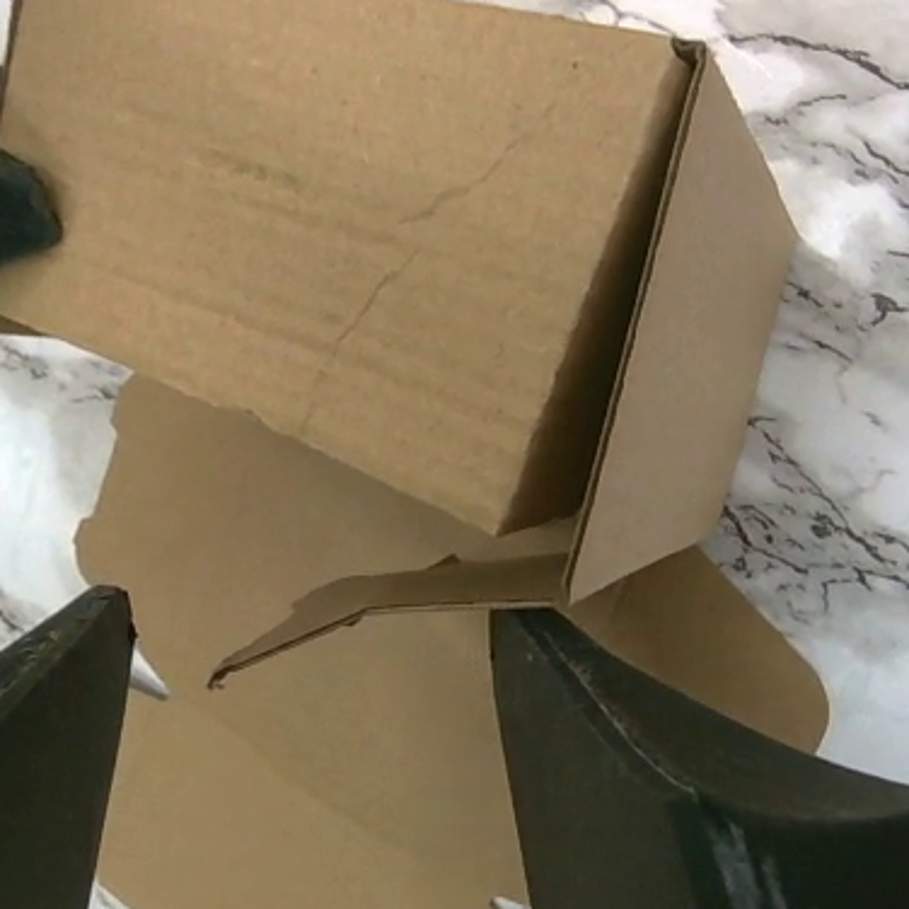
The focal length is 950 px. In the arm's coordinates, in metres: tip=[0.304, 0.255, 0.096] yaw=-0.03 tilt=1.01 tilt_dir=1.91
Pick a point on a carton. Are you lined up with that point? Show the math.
Carton: pixel (431, 269)
Going straight down, the gripper lands at: (434, 586)
Gap right in the image ≈ 0.033 m
Gap up in the image ≈ 0.043 m
Image right, in the arm's axes = (cos(yaw), sin(yaw)) = (cos(-0.03), sin(-0.03)) = (1.000, -0.030)
Image up, in the arm's axes = (-sin(yaw), cos(yaw)) = (0.030, 1.000)
Move = gap right * image right + gap up * image up = 0.033 * (1.000, -0.030) + 0.043 * (0.030, 1.000) = (0.034, 0.042) m
New position = tip + move = (0.304, 0.255) + (0.034, 0.042) = (0.338, 0.297) m
Length of the move = sqrt(0.034^2 + 0.042^2) = 0.054 m
Lined up (within 0.02 m)? 0.054 >= 0.02, so no
